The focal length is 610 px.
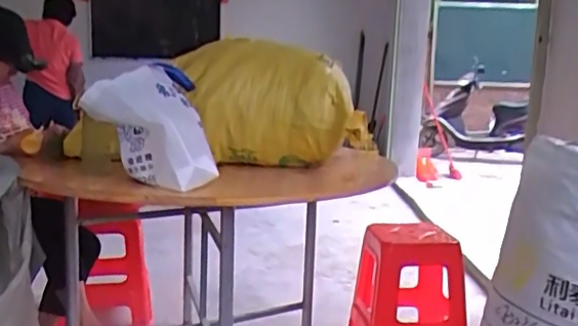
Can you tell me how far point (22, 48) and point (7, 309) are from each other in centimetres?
69.8

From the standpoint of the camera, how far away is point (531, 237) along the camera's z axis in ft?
4.29

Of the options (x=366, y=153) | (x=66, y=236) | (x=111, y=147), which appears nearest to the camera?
(x=111, y=147)

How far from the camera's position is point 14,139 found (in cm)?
164.2

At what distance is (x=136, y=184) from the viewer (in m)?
1.38

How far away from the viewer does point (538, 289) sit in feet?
4.04

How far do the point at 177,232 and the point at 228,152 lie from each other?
0.99 m

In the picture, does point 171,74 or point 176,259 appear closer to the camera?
point 171,74

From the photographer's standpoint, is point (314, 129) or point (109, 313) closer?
point (314, 129)

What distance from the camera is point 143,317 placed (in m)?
2.26

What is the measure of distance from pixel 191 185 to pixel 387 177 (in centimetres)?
59.8

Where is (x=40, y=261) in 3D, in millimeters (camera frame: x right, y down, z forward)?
(-668, 266, 1652)

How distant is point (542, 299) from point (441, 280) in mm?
714

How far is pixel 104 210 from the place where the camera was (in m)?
1.63

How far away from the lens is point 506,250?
136.7 cm

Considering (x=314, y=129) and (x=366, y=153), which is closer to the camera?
(x=314, y=129)

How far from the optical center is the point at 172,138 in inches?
51.00

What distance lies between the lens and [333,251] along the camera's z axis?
2.79m

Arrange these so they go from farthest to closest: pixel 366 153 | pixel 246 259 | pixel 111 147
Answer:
pixel 246 259 > pixel 366 153 > pixel 111 147

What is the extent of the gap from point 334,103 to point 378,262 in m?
0.77

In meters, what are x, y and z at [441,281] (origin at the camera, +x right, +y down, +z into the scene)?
(0.478, 0.372, 1.932)

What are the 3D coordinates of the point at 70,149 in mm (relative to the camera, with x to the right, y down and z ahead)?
(-562, -36, 1580)

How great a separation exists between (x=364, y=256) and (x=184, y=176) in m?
0.91
